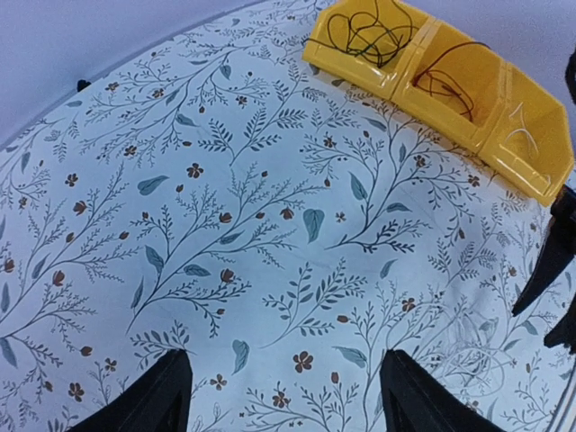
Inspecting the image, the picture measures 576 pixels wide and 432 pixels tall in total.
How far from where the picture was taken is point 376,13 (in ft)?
1.225

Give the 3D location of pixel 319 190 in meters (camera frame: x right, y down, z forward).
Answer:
(0.032, -0.021, 0.292)

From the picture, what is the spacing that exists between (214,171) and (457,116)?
0.273 metres

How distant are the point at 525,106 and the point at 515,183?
15.2cm

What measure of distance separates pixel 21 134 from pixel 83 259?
9.03 inches

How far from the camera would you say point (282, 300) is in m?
0.244

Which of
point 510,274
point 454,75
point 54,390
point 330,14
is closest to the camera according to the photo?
point 54,390

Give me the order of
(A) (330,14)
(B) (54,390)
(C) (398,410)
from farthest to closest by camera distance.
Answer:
(A) (330,14) → (B) (54,390) → (C) (398,410)

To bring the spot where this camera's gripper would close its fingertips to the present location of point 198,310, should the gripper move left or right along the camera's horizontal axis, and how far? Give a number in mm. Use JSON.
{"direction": "left", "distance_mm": 71}

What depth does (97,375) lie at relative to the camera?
0.198 m

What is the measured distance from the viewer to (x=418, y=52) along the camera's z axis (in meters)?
0.294

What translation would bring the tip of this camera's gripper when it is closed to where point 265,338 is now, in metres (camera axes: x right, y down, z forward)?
(-0.015, 0.048, 0.135)

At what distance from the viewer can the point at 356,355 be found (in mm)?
227

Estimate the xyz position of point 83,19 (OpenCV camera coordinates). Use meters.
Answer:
(-0.268, -0.256, 0.291)

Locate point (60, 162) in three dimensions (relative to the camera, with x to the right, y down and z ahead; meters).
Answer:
(-0.256, -0.056, 0.283)

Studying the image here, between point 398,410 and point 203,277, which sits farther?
point 203,277

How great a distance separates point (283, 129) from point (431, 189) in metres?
0.172

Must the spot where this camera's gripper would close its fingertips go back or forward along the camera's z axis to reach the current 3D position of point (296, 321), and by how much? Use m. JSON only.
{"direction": "forward", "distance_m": 0.143}

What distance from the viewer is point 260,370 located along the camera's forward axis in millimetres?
217

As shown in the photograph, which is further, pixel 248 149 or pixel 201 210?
pixel 248 149

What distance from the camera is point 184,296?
23.8cm

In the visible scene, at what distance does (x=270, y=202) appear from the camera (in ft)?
0.926

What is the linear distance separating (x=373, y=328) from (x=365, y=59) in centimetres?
34.5

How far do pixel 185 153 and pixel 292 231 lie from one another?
0.445 ft

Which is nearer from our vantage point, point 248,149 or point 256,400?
point 256,400

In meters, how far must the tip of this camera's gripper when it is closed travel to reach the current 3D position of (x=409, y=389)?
0.041

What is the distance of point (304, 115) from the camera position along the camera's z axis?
0.334m
